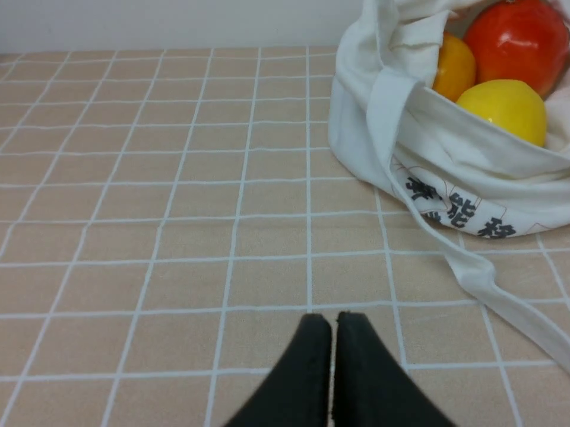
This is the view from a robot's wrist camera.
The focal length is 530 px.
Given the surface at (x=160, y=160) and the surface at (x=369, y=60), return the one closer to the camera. surface at (x=369, y=60)
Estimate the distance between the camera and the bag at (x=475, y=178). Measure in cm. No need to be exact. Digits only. 32
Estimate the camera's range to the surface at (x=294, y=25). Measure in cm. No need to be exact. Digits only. 55
